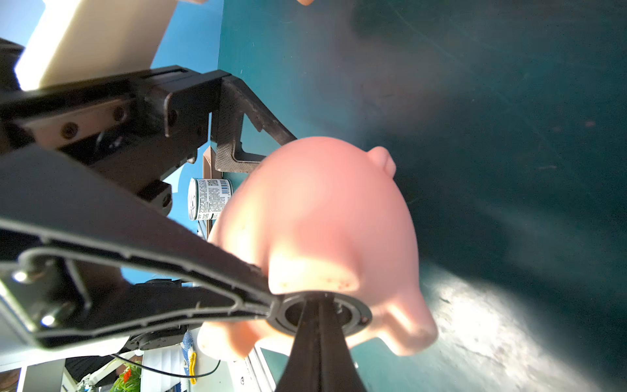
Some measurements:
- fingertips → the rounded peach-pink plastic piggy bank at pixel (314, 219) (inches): 1.7
